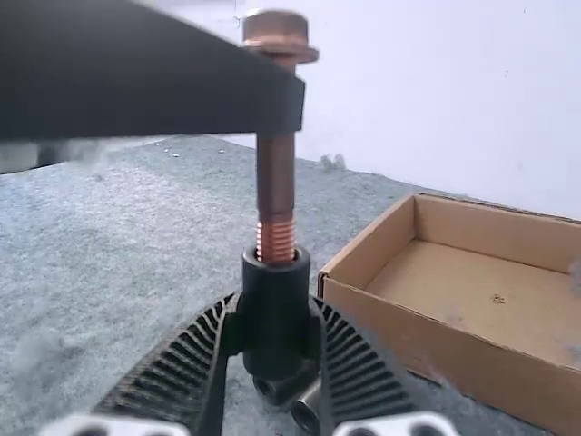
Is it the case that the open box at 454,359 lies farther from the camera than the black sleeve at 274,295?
Yes.
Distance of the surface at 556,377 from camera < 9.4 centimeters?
No.
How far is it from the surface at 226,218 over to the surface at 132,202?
121 millimeters.
